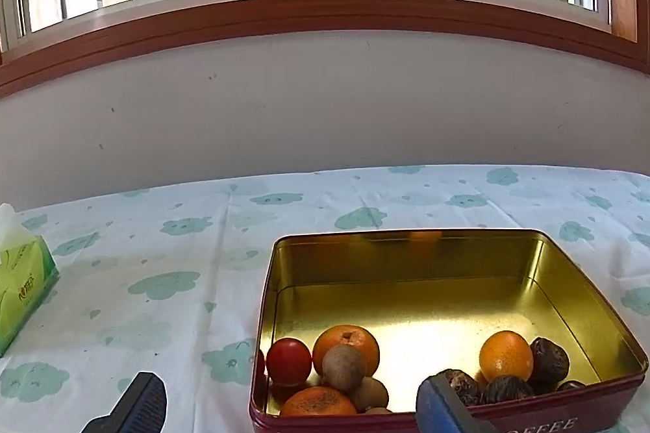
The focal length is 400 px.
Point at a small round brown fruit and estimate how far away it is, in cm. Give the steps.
Location: (343, 361)
Opposite edges: (334, 388), (352, 347)
Size in the image = sqrt((352 - 334)^2 + (388 - 347)^2) = 45 px
Actual size ≈ 2.5 cm
Distance = focal length * actual size / size in the image = 400 * 2.5 / 45 = 22.2 cm
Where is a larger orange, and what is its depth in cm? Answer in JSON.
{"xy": [506, 352], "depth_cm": 22.0}
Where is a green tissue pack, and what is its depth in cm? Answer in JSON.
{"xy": [8, 270], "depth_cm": 31.3}
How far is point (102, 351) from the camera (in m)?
0.291
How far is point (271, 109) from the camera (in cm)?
65.5
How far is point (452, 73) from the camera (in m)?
0.616
